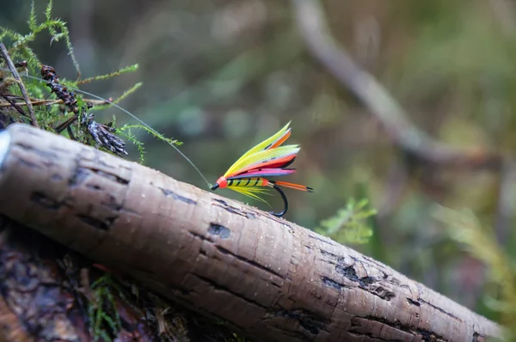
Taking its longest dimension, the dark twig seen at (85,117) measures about 1.2 inches.
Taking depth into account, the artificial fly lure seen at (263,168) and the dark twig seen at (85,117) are 1.9 inches apart.
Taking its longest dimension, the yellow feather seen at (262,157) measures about 0.9 inches.
